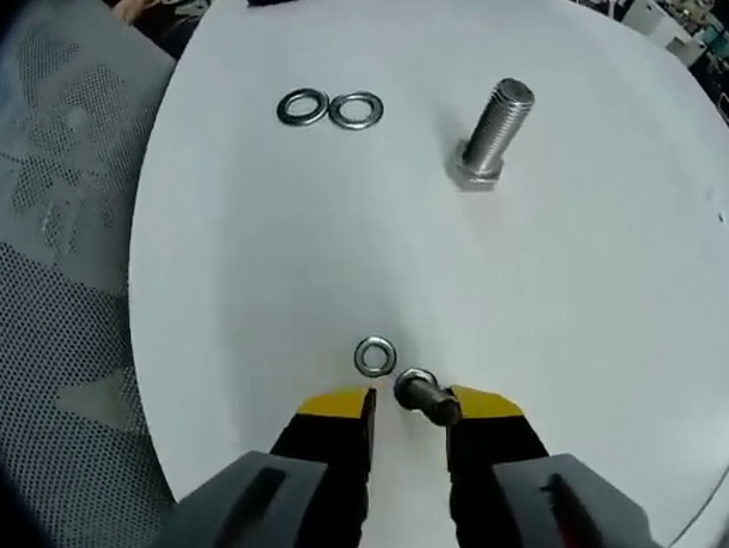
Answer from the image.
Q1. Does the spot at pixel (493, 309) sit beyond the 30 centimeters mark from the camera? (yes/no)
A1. no

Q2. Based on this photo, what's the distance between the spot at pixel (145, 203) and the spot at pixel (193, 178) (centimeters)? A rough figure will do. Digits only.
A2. 4

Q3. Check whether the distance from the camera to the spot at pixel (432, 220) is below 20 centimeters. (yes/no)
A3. yes

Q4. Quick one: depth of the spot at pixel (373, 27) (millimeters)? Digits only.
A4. 202

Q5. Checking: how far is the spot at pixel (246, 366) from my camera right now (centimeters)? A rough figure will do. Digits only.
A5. 13

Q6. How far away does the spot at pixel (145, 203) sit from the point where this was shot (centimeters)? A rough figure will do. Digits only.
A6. 16

